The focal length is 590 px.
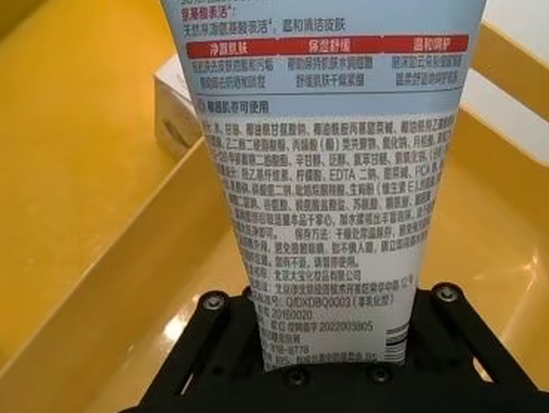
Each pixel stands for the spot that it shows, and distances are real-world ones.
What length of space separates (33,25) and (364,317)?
31.5 centimetres

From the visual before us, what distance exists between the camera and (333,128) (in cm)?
9.8

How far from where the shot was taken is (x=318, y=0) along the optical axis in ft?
0.291

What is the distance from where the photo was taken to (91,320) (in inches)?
9.38

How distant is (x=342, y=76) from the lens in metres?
0.093

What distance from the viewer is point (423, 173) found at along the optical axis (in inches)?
4.02

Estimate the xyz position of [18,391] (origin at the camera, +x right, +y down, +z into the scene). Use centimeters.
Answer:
(-9.2, 6.6, 21.6)

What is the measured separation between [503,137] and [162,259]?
0.181m

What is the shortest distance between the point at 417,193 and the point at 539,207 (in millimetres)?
245

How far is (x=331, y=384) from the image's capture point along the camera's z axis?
0.389 feet

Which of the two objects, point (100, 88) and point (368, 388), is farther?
point (100, 88)

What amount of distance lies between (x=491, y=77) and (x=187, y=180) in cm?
14.6

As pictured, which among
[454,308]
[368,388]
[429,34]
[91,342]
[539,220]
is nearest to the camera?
[429,34]

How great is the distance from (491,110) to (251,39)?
0.311 m

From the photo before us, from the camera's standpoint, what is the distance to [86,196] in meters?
0.334

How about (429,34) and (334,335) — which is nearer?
(429,34)

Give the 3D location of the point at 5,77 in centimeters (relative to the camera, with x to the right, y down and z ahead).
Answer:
(-15.8, -7.6, 34.6)

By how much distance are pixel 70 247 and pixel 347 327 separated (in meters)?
0.246

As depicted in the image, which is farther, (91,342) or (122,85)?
(122,85)

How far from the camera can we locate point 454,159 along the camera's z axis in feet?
1.105

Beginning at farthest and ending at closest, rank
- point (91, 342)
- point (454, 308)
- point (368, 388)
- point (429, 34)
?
point (91, 342) > point (454, 308) > point (368, 388) > point (429, 34)

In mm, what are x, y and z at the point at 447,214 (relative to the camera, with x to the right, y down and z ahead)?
(101, 5, 336)

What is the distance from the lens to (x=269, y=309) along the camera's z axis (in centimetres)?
12.1
